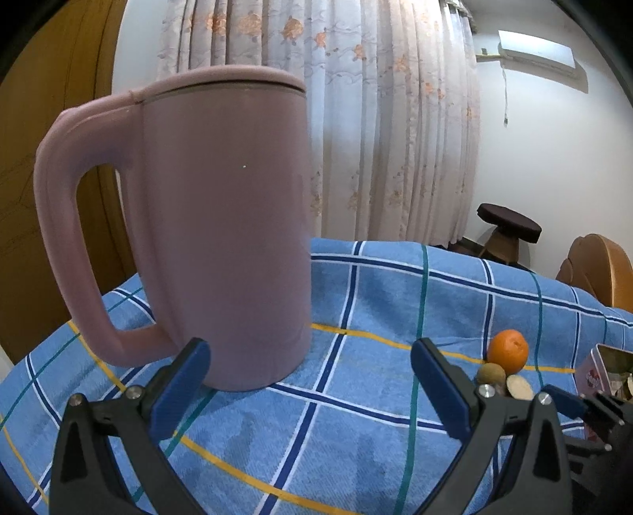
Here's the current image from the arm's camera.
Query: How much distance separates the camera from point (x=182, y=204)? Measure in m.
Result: 0.100
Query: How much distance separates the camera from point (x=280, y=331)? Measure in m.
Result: 0.164
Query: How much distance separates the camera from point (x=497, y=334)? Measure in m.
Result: 0.177
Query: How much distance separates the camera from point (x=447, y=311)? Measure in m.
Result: 0.212
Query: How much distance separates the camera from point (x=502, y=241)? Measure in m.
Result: 1.460
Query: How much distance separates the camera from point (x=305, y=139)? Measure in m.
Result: 0.131
